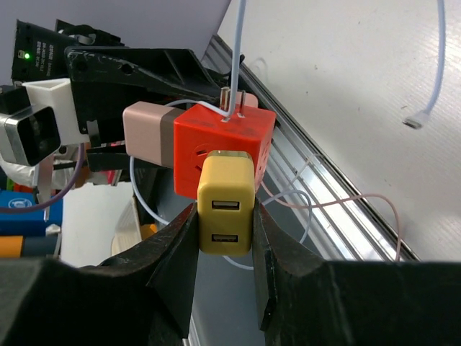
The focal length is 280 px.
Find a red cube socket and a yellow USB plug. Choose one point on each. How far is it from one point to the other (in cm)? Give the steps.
Red cube socket: at (202, 131), depth ≈ 18.2 cm
Yellow USB plug: at (226, 185), depth ≈ 12.7 cm
Difference in the image plane ≈ 3.6 cm
Depth difference = 18.2 - 12.7 = 5.5 cm
Total distance = √(difference in the image plane² + depth difference²) = √(3.6² + 5.5²) = 6.6 cm
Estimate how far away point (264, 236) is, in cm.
9.5
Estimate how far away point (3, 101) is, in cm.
20.7
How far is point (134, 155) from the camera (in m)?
0.220
